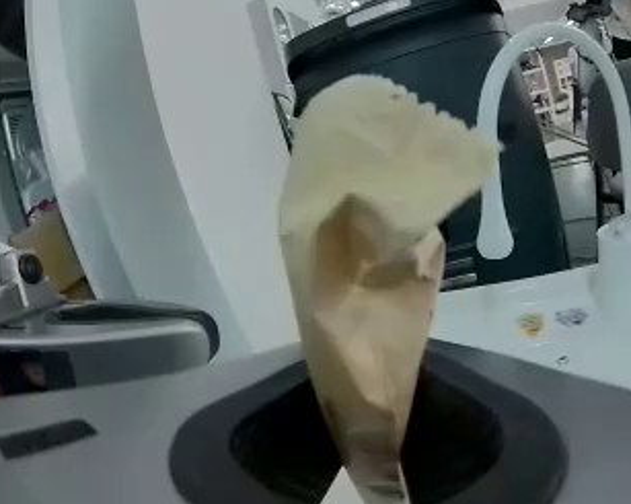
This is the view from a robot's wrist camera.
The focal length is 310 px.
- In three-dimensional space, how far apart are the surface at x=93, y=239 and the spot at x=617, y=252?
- Roughly 75.6 centimetres.
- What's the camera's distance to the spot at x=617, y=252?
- 26.0 centimetres or so.
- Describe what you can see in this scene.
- A crumpled tan paper packet with a jagged top edge stands upright close to the camera, in front of a dark opening in a grey surface. Behind it are a white surface with a curved white tube, a large dark container and a pale panel. A cluttered indoor space is partly visible at the edges.
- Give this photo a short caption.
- Crumpled paper packet held up close to the camera
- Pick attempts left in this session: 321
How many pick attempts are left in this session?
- 321 attempts
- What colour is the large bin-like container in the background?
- Black
